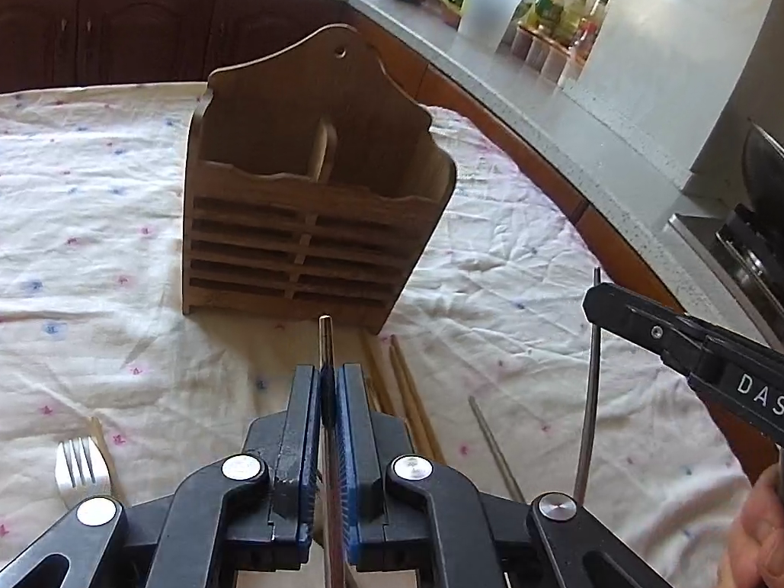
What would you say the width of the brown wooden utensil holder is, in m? 0.144 m
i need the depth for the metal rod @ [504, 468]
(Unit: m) Somewhere near 0.270 m.
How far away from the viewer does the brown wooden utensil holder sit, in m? The brown wooden utensil holder sits about 0.247 m away.
